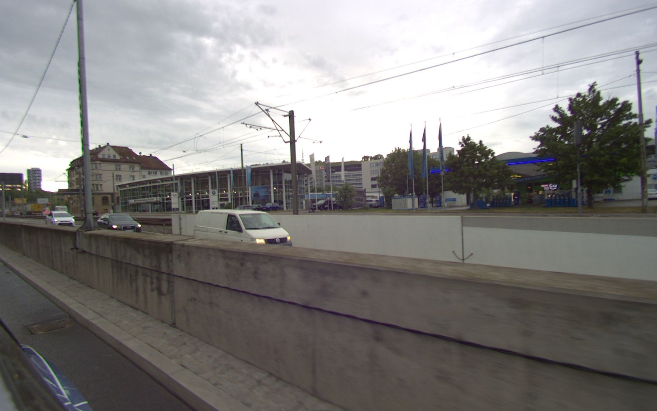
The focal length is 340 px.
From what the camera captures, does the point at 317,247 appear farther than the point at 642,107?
No

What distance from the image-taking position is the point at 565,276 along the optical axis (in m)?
9.15

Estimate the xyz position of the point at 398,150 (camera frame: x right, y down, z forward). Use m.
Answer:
(14.48, -10.10, 65.94)

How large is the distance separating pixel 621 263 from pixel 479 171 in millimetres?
27182

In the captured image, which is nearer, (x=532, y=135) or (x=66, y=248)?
(x=66, y=248)

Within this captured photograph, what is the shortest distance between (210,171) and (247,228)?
6366 centimetres

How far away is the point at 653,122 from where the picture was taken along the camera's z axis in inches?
1075

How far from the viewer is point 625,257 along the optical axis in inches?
328

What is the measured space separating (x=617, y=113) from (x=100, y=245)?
36.6 meters

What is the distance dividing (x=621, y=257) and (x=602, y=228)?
758mm

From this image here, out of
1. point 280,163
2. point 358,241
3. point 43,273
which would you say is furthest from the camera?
point 280,163

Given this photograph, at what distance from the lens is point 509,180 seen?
34.8 m

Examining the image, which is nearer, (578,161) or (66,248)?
(66,248)

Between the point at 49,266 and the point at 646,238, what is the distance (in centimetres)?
1420

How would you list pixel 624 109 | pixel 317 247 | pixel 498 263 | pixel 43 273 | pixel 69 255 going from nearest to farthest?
pixel 69 255, pixel 43 273, pixel 498 263, pixel 317 247, pixel 624 109

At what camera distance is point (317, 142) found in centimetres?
2423

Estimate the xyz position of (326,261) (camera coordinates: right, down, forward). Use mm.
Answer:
(107, 2175, 13494)

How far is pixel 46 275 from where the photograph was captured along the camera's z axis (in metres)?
7.32

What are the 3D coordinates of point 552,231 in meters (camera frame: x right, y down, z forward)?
(6.26, 0.70, 9.34)

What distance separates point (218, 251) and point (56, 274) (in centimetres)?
624

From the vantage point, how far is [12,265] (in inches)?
348

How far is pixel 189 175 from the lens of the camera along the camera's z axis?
248 feet

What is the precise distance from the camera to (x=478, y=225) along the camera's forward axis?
10.6 m
